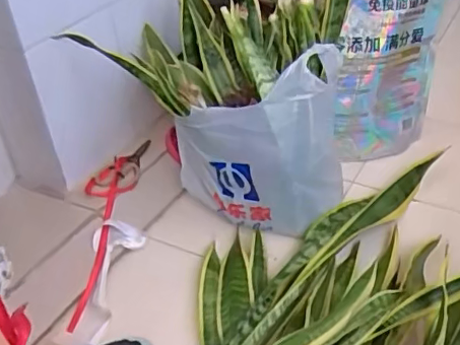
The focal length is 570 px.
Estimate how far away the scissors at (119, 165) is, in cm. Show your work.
Edges: (87, 195), (151, 140)
Real size across the line of sight ~ 15.6 cm
Size in pixels = sqrt((151 - 87)**2 + (195 - 140)**2) = 84 px
Distance = focal length * real size / size in pixels = 570 * 15.6 / 84 = 105.9 cm
